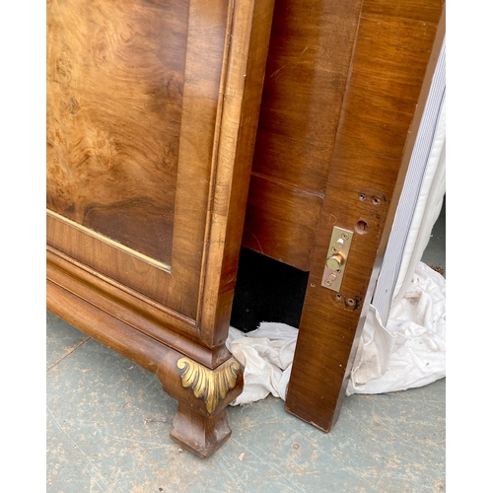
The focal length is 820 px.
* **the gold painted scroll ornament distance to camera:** 119 cm
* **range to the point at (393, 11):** 103 cm
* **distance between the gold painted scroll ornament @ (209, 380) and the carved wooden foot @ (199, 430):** 9 cm
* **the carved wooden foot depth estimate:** 123 cm
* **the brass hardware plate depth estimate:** 117 cm
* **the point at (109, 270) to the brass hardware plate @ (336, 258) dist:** 35 cm
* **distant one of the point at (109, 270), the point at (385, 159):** the point at (109, 270)
